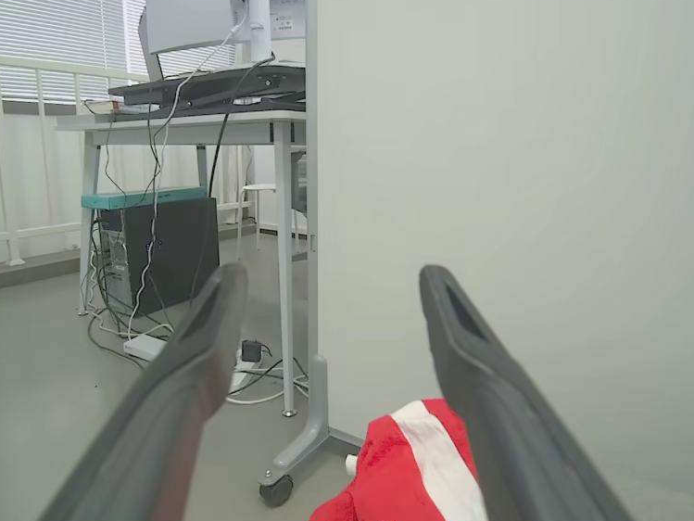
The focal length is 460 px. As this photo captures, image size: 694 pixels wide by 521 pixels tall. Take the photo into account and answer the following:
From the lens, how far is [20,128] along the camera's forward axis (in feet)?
6.45

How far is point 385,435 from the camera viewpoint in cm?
37.9

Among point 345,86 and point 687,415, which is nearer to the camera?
point 687,415

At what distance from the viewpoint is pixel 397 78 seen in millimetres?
775

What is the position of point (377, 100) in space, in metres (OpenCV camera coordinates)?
(0.056, -0.285, 0.804)

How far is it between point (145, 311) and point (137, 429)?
1687 millimetres

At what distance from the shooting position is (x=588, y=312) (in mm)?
695

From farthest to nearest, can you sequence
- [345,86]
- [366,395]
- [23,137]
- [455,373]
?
[23,137] > [366,395] > [345,86] > [455,373]

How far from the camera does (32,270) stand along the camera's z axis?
212.2 cm

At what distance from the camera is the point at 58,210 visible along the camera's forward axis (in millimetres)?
2153

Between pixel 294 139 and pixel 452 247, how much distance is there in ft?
1.34

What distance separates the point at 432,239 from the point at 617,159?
1.003ft

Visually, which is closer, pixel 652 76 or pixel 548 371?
pixel 652 76

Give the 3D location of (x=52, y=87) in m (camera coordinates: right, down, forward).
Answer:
(-1.334, -0.784, 2.013)

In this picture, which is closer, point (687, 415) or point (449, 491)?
point (449, 491)

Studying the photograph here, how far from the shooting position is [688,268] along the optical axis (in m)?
0.62

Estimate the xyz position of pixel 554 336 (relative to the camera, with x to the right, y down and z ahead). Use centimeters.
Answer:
(33.2, 12.2, 72.9)

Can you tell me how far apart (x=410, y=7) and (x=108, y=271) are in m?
1.40

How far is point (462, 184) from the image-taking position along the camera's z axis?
756 millimetres

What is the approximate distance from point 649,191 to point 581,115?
0.466 feet

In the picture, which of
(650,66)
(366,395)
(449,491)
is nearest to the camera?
(449,491)

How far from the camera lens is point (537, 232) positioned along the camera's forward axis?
2.331 feet

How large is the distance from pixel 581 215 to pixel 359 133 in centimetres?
40.1
